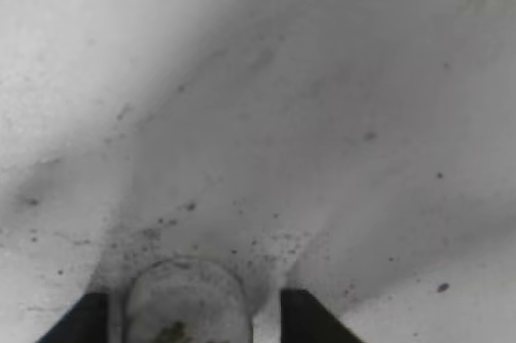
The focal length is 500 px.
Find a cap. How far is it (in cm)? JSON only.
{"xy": [186, 325], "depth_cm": 10.4}
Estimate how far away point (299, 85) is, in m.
0.093
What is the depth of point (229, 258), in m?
0.110
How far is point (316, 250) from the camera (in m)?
0.111
